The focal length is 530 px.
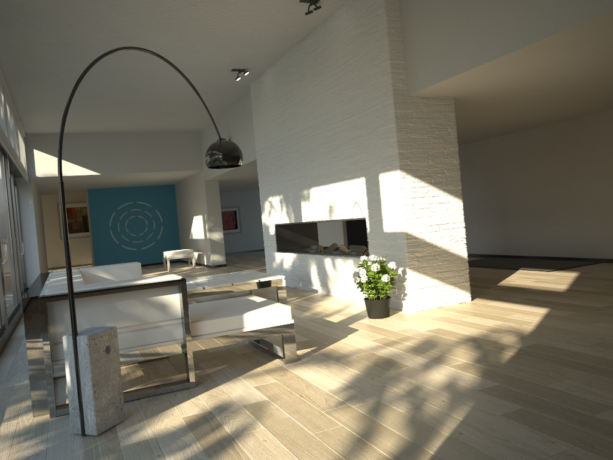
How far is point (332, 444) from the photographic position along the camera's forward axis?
217cm

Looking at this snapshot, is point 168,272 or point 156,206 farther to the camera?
point 156,206

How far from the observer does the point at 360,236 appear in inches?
408

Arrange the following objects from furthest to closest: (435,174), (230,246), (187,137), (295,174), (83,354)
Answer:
1. (230,246)
2. (187,137)
3. (295,174)
4. (435,174)
5. (83,354)

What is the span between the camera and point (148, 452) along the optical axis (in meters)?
2.25

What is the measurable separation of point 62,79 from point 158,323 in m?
5.22

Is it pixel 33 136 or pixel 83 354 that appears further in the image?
pixel 33 136

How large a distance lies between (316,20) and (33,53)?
3.20m

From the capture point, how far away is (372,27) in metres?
4.96

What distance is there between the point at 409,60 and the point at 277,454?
3.69 meters

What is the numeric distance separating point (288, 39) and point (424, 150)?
243cm

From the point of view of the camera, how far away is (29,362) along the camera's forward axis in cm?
283

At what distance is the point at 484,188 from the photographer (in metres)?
8.83

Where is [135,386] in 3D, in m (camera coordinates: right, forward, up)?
(-1.04, 3.24, -1.00)

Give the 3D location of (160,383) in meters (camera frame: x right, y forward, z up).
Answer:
(-0.90, 3.27, -0.98)

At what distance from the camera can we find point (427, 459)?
197 centimetres

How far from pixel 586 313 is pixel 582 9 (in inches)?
88.9

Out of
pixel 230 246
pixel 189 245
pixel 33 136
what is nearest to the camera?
pixel 33 136

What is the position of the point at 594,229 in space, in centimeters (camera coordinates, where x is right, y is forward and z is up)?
(383, 707, -8)

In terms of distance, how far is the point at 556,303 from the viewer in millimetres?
4618

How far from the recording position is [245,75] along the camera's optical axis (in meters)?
7.65

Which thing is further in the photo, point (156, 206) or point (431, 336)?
point (156, 206)

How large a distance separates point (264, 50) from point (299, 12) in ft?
3.98
